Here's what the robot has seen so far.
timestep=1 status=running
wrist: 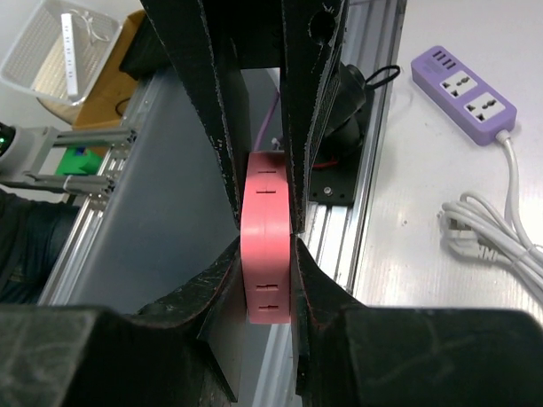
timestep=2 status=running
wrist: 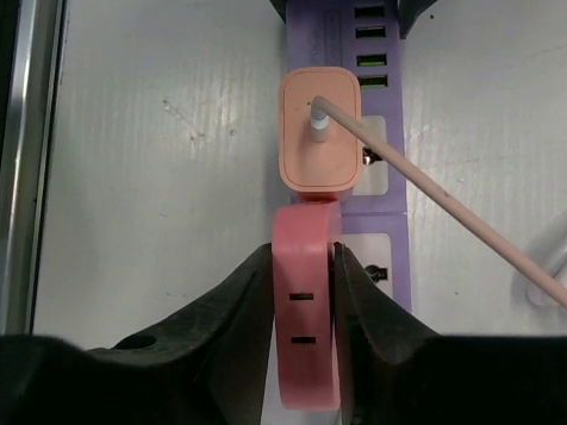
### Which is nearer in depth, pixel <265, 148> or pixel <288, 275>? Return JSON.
{"result": "pixel <288, 275>"}

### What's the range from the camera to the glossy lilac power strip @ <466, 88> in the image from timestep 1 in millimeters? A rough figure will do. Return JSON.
{"result_mm": 435}

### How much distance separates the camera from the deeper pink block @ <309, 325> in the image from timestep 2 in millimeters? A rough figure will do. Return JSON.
{"result_mm": 138}

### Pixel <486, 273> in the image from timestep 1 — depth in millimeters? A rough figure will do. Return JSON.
{"result_mm": 369}

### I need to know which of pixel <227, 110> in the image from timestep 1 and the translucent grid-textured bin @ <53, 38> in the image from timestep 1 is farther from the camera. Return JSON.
{"result": "translucent grid-textured bin @ <53, 38> in the image from timestep 1"}

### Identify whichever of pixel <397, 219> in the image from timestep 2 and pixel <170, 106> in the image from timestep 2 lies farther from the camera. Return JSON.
{"result": "pixel <170, 106> in the image from timestep 2"}

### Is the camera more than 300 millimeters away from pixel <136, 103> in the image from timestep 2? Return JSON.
{"result": false}

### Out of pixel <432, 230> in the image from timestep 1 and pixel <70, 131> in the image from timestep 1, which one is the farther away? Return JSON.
{"result": "pixel <70, 131> in the image from timestep 1"}

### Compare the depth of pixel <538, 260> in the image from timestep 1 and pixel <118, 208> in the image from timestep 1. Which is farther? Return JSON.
{"result": "pixel <118, 208> in the image from timestep 1"}

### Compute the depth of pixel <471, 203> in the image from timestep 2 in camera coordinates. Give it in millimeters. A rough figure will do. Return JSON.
{"result_mm": 219}

